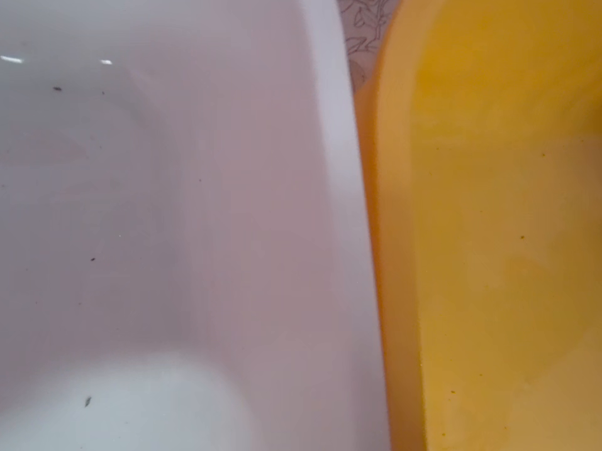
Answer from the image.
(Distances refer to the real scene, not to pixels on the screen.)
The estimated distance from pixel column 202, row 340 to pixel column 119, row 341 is 2.6 cm.
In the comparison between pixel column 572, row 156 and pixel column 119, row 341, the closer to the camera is pixel column 119, row 341.
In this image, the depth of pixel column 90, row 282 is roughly 12.2 cm.
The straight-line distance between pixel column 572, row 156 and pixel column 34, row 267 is 21.4 cm.
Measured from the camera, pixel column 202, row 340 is 13.2 cm away.
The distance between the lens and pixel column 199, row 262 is 13.5 cm.
